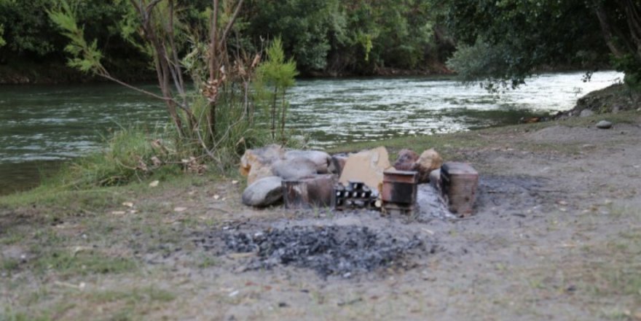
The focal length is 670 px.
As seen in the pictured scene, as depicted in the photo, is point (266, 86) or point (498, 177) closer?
point (498, 177)

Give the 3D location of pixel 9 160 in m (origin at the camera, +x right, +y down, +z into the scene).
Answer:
(-5.18, 0.01, 11.25)

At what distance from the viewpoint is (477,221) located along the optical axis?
17.8ft

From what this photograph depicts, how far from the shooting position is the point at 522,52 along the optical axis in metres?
17.0

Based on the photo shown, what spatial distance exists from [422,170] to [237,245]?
268 centimetres

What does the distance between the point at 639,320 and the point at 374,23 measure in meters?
42.0

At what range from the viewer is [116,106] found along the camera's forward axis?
1941cm

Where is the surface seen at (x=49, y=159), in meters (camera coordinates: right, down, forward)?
(-4.54, -0.02, 11.30)

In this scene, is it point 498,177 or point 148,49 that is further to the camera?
point 148,49

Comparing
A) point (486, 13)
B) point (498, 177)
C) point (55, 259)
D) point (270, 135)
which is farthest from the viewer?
point (486, 13)

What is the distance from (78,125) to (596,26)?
39.2ft

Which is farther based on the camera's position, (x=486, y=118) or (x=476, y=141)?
(x=486, y=118)

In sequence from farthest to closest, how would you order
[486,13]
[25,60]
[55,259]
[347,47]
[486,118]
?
1. [347,47]
2. [25,60]
3. [486,118]
4. [486,13]
5. [55,259]

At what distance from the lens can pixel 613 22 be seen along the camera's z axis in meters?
13.5

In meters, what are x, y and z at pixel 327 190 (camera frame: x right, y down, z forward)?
(0.06, 0.27, 5.96)

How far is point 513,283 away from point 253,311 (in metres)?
1.51

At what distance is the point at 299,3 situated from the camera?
35.7 meters

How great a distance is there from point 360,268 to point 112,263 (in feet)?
5.27

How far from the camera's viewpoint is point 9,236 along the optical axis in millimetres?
5074

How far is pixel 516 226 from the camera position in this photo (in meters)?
5.24

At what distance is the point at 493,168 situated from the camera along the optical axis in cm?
786

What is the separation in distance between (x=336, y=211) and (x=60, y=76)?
28.6 m

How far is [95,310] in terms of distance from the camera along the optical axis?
3.55m
